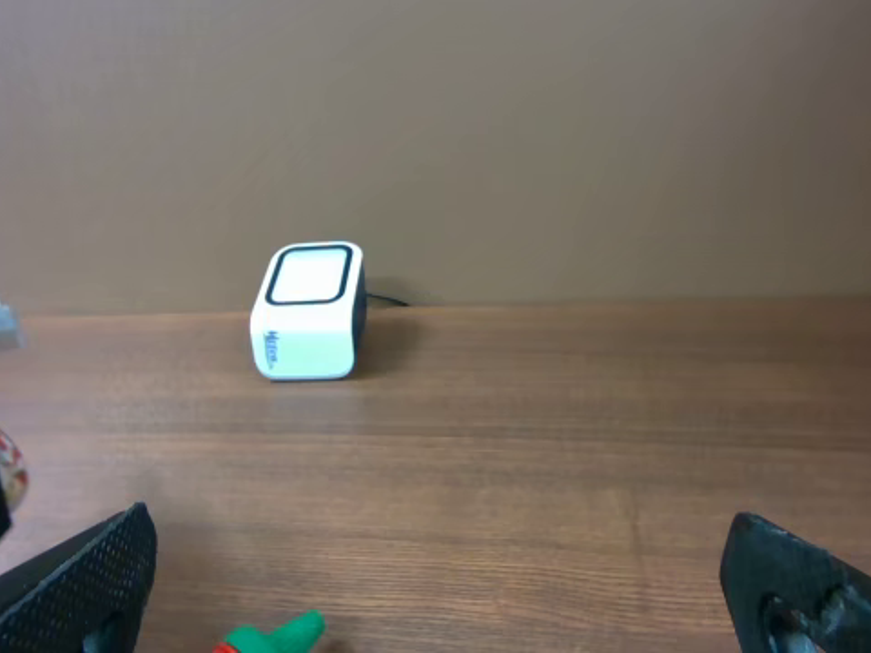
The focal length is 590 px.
Input: How far does the hand have to reach forward to get level with the white barcode scanner?
A) 200 mm
B) 386 mm
Output: B)
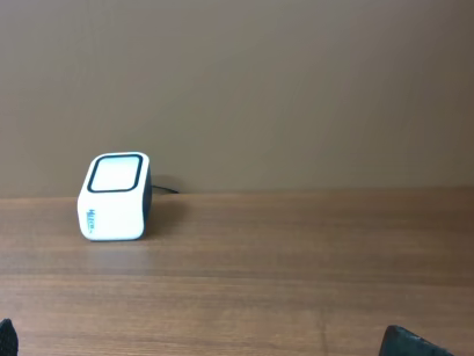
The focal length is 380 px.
Input: How far does the hand have to reach forward to get level with the white barcode scanner?
A) 386 mm
B) 248 mm
Output: A)
